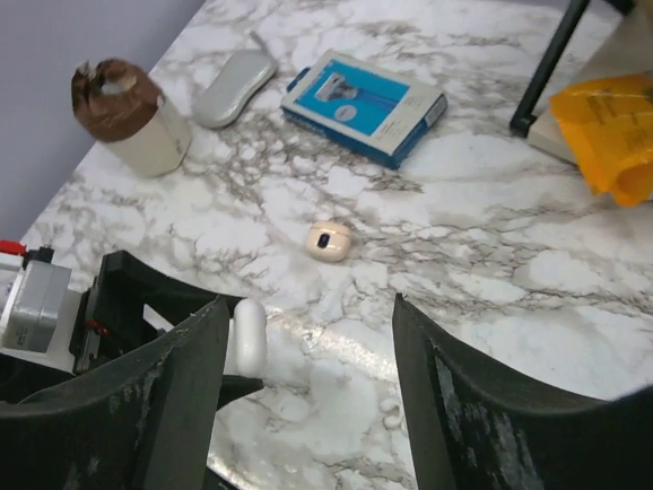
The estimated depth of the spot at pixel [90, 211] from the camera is 67 cm.
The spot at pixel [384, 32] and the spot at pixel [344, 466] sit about 59 cm from each other.
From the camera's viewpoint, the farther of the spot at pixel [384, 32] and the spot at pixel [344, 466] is the spot at pixel [384, 32].
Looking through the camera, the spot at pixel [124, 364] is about 9 cm away.
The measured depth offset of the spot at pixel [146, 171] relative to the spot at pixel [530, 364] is 23 cm.
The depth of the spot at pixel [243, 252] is 56 cm.
